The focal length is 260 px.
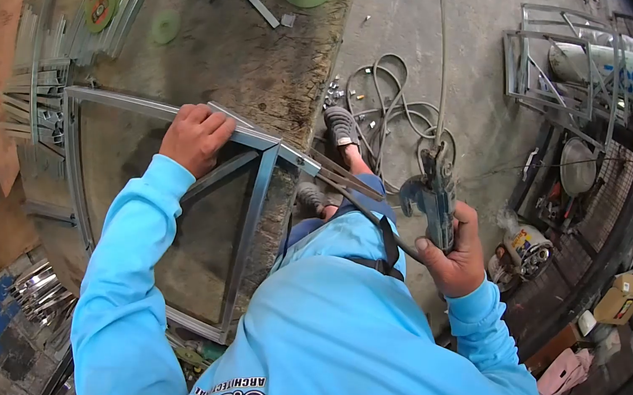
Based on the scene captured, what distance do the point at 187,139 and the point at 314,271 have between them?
0.849ft

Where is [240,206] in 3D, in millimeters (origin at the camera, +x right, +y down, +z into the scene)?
(-154, 18, 510)

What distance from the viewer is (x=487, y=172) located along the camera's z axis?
108.2 cm

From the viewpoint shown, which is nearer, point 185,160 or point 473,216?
point 473,216

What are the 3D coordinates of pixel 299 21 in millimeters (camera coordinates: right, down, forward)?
(-19, -285, 347)

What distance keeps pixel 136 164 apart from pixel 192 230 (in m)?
0.21

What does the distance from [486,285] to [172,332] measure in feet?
3.35

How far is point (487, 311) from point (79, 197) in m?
0.92

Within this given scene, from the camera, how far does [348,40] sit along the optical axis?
3.103 feet

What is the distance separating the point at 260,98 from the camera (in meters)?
0.41

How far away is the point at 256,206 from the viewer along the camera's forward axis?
432mm

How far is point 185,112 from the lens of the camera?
0.33m

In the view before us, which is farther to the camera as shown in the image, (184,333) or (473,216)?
(184,333)

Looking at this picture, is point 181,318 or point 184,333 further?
point 184,333

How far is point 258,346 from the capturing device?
0.838ft

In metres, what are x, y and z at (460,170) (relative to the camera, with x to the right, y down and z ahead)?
(0.721, -0.137, 1.141)

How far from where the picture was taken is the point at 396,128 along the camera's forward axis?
3.695ft

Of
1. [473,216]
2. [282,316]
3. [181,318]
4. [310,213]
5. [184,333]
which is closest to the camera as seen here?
[473,216]

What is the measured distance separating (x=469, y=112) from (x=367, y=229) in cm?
89.2

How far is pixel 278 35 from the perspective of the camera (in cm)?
36.0

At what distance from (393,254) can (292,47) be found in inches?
15.46

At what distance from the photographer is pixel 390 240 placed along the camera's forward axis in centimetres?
46.4

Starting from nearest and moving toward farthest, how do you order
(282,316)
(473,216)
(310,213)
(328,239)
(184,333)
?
(473,216)
(282,316)
(328,239)
(184,333)
(310,213)
